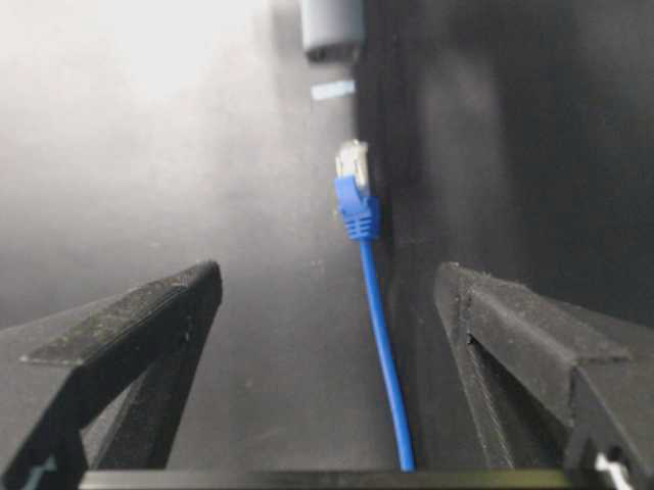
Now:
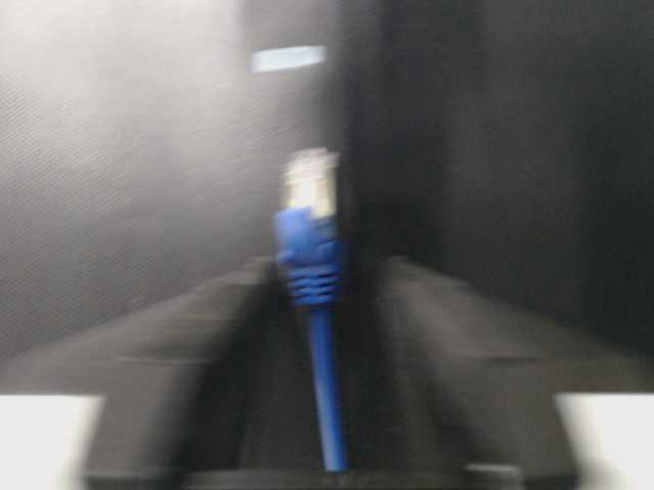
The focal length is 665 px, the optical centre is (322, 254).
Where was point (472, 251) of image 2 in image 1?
[465, 203]
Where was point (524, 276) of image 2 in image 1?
[502, 216]
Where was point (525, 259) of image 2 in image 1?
[502, 206]
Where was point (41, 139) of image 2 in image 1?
[172, 157]
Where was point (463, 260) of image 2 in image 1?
[459, 210]
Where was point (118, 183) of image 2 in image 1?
[225, 180]
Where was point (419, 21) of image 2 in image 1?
[419, 60]
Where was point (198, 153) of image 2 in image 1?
[277, 157]
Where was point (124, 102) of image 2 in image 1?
[226, 129]
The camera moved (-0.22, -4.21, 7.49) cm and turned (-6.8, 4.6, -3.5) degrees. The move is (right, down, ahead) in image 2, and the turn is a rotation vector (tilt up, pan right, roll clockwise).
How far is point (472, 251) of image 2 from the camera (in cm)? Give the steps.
Match in image 1: (465, 203)
Lens distortion: small
Corrected for the turn = (465, 203) rotated by (6.8, -4.6, 3.5) degrees = (417, 131)
Shift in y = 131 - 251 = -120 px
Pixels from centre = 131 - 254 = -123 px
Depth = (focal length * move down - pixels from centre * move ahead) / shift = (665 * (-4.21) - (-123) * 7.49) / (-120) = (-2799.65 - (-921.27)) / (-120) = -1878.38 / (-120) = 15.7 cm
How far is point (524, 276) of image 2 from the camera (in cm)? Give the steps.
Match in image 1: (502, 216)
Lens distortion: small
Corrected for the turn = (502, 216) rotated by (6.8, -4.6, 3.5) degrees = (452, 147)
Shift in y = 147 - 276 = -129 px
Pixels from centre = 147 - 254 = -107 px
Depth = (focal length * move down - pixels from centre * move ahead) / shift = (665 * (-4.21) - (-107) * 7.49) / (-129) = (-2799.65 - (-801.43)) / (-129) = -1998.22 / (-129) = 15.5 cm
